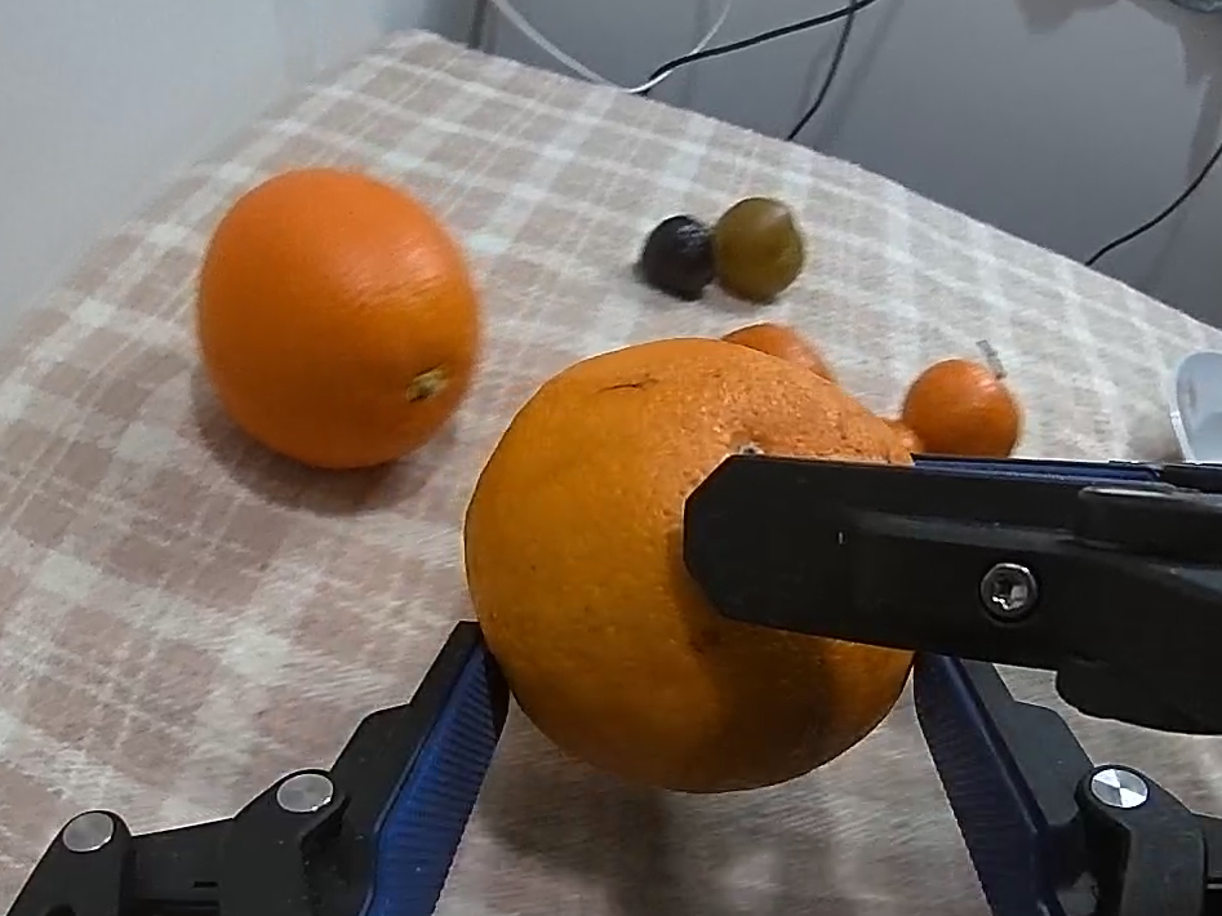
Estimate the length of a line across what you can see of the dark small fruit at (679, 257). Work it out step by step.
Physical size ≈ 2.8 cm
Endpoints: (666, 295), (694, 217)
Size in pixels = √((694 - 666)² + (295 - 217)²) = 83 px
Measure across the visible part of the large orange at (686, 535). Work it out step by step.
Physical size ≈ 6.7 cm
Endpoints: (682, 792), (690, 338)
Size in pixels = √((690 - 682)² + (792 - 338)²) = 454 px
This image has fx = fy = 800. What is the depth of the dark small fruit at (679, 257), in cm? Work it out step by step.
Depth = focal length · physical size / size in pixels = 800 · 2.8 / 83 = 27.0 cm
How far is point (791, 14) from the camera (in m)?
0.48
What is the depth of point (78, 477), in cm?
14.3
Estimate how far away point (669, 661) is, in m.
0.10
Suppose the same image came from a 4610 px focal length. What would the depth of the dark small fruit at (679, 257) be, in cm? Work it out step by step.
Depth = focal length · physical size / size in pixels = 4610 · 2.8 / 83 = 155.5 cm
